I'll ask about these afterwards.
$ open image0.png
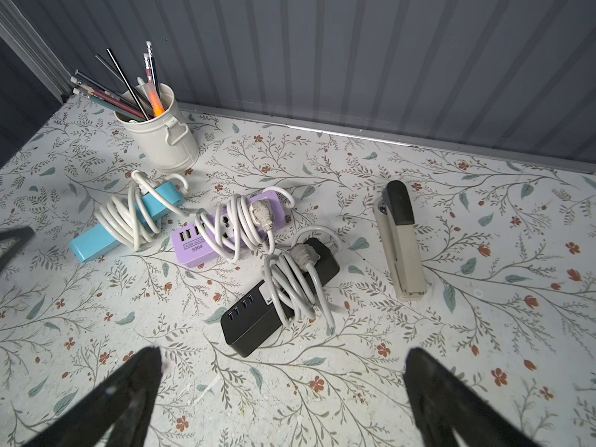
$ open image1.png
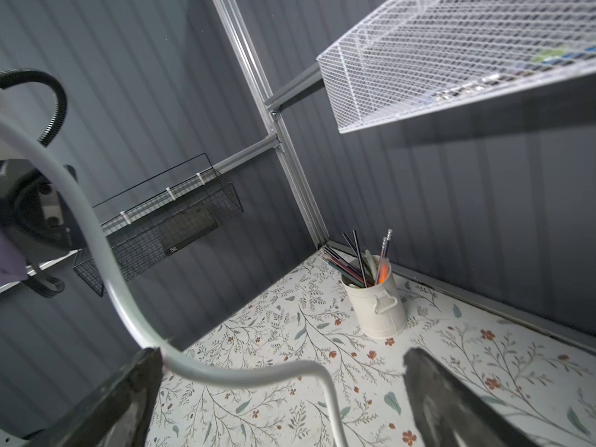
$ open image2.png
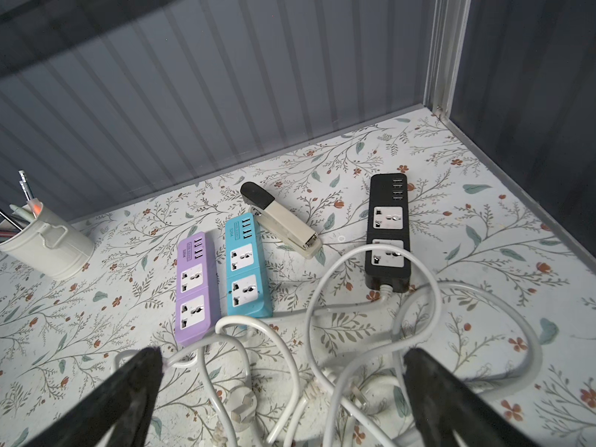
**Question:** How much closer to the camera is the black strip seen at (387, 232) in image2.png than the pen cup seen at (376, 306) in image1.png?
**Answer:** 12 cm.

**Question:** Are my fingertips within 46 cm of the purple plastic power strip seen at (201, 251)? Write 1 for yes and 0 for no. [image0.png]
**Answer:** 1

